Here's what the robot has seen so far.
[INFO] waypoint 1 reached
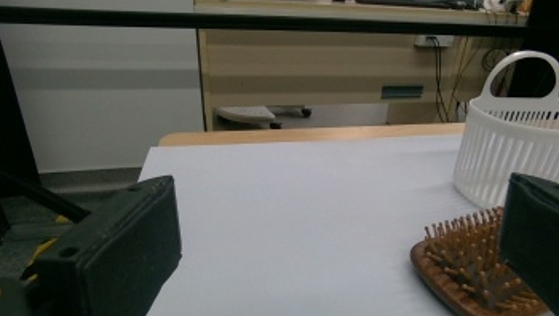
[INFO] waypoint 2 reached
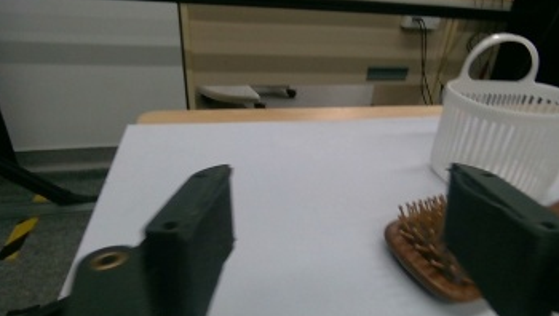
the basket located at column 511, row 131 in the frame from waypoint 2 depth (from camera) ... 0.29 m
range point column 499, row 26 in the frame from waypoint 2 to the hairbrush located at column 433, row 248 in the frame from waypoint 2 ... 1.68 m
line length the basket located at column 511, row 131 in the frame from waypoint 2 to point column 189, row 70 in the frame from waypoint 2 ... 1.31 m
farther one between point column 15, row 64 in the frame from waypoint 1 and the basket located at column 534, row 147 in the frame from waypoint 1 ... Point column 15, row 64 in the frame from waypoint 1
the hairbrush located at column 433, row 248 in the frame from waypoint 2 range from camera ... 0.24 m
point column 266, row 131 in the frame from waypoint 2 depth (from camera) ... 0.44 m
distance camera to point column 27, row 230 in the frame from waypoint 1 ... 1.27 m
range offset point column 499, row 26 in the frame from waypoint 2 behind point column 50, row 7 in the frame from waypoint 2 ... 0.31 m
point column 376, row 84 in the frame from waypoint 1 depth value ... 1.57 m
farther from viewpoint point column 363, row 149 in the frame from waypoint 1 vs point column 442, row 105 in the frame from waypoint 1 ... Point column 442, row 105 in the frame from waypoint 1
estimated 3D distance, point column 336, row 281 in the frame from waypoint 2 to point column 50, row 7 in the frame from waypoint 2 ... 1.38 m
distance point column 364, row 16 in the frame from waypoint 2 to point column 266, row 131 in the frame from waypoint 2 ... 1.21 m
